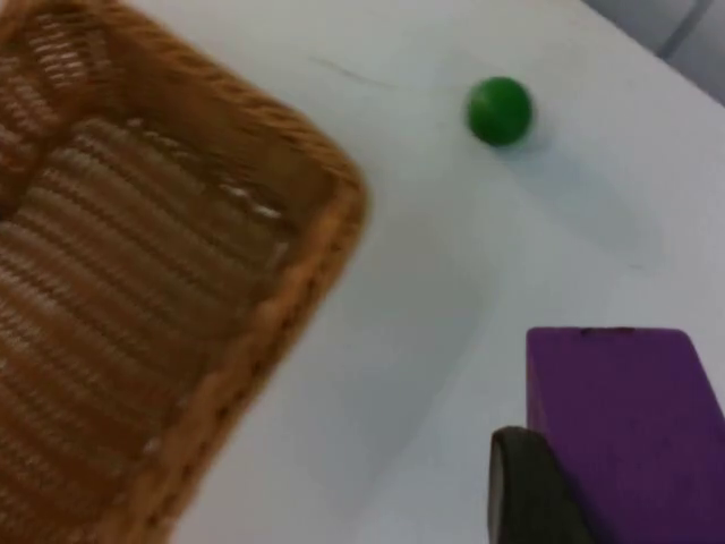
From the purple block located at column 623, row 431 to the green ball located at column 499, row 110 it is 14.3 inches.
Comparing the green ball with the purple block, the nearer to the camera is the purple block.
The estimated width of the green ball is 1.6 inches.
